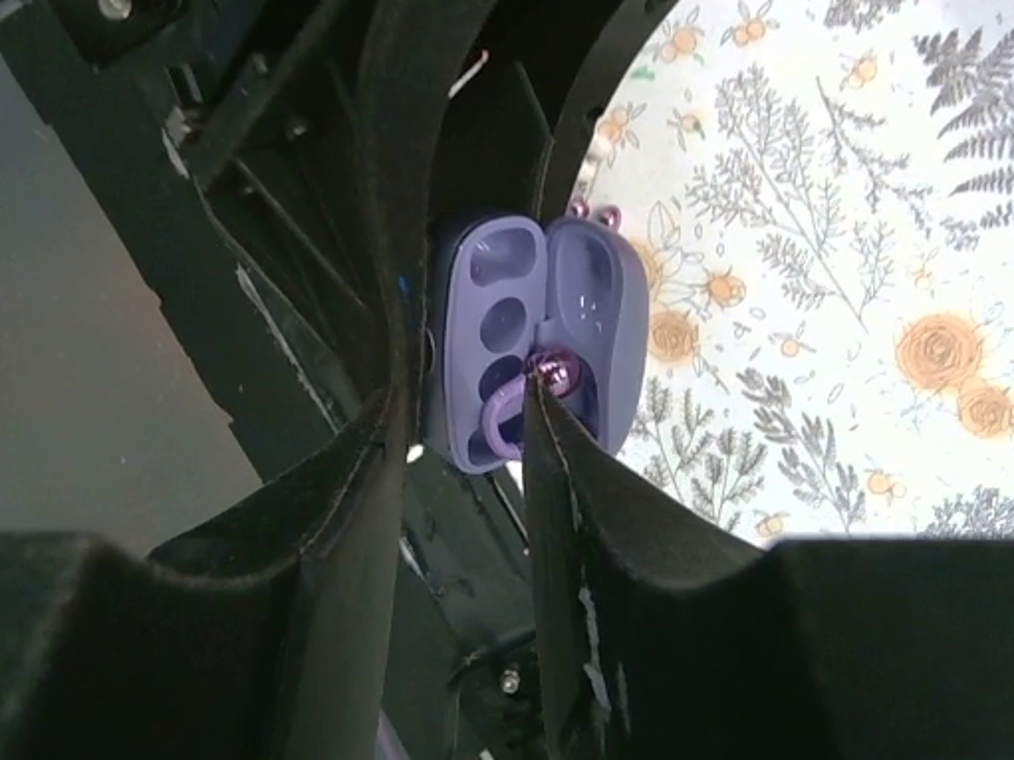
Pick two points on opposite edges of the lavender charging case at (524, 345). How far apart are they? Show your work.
Actual span: about 4.8 cm
Endpoints: (432, 341), (645, 352)
Span in the image = sqrt((645 - 432)^2 + (352 - 341)^2) = 213 px
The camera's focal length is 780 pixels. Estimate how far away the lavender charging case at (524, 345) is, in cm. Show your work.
Distance from the camera = focal length * actual span / span in the image = 780 * 4.8 / 213 = 17.6 cm
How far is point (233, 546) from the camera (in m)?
0.07
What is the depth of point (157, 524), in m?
0.47
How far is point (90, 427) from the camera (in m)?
0.47
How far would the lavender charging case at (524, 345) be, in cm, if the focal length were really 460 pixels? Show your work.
Distance from the camera = focal length * actual span / span in the image = 460 * 4.8 / 213 = 10.4 cm
